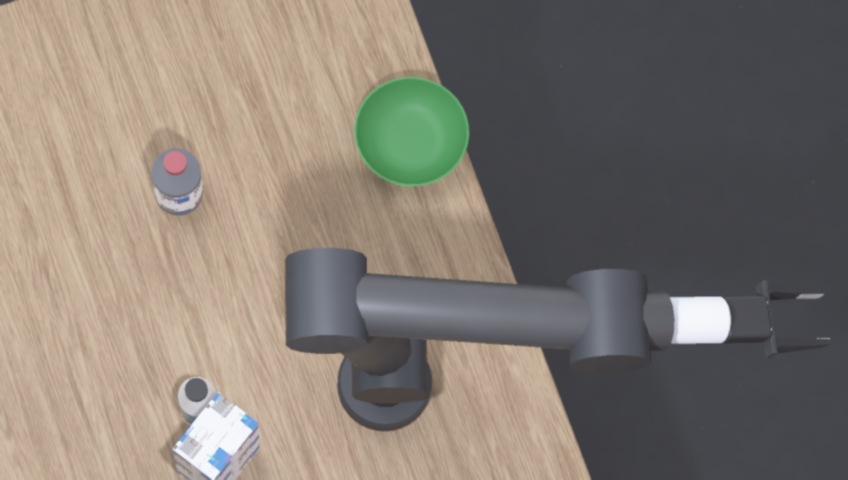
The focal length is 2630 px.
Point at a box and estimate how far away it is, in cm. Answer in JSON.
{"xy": [217, 443], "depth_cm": 334.9}
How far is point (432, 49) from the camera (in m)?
4.648
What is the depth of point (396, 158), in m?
3.643
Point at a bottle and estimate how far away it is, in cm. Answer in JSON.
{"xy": [177, 181], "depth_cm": 350.0}
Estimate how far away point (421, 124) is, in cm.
365.8
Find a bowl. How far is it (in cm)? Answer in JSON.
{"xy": [411, 131], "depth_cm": 365.5}
